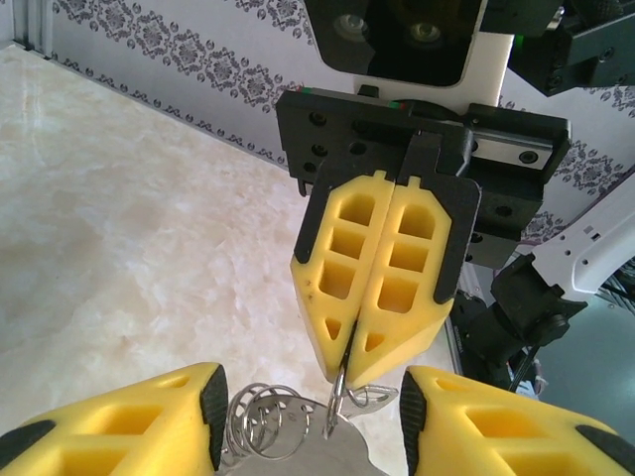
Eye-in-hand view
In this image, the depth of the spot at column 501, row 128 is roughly 5 in.
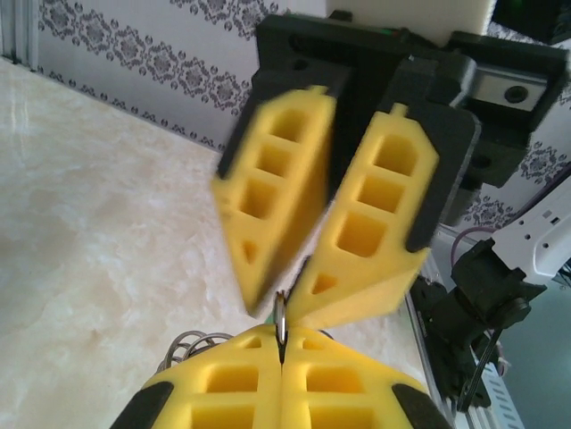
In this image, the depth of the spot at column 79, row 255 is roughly 14 in.
